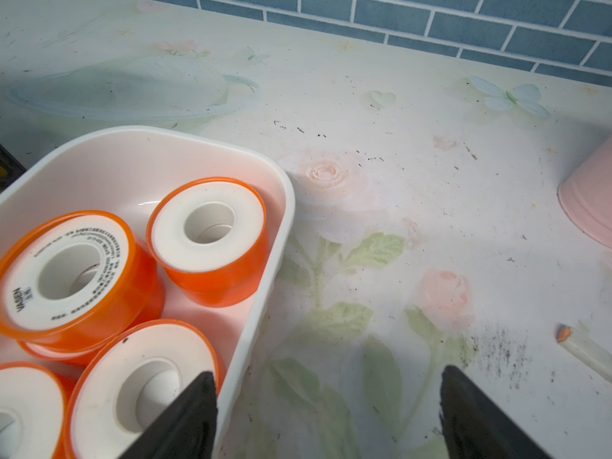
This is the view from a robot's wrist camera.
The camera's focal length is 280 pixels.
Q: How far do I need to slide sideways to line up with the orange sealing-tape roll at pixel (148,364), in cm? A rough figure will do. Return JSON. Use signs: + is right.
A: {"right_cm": -10}
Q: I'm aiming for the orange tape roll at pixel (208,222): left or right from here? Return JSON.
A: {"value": "left"}
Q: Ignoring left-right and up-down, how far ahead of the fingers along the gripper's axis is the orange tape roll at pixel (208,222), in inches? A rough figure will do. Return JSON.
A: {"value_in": 5}
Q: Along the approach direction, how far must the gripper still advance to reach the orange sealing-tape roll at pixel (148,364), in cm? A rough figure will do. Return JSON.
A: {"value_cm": 4}
